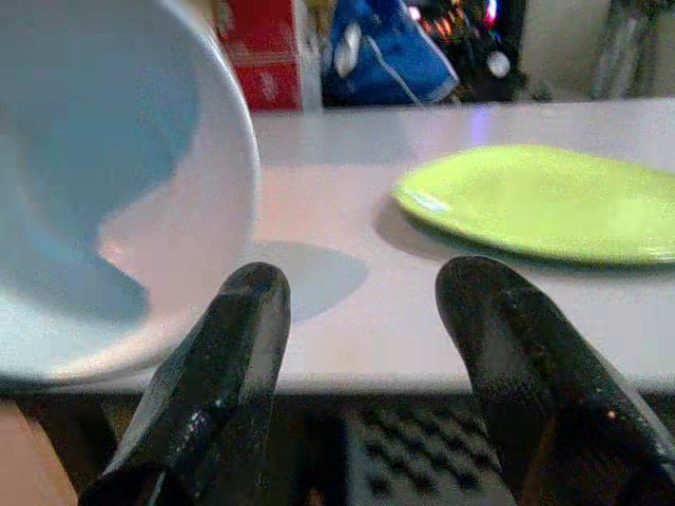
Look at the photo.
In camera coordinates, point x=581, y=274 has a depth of 9 in.
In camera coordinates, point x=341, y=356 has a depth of 7 in.
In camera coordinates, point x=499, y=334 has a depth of 3 in.
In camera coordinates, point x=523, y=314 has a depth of 3 in.
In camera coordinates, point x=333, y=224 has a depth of 13 in.
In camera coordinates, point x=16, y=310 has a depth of 7 in.
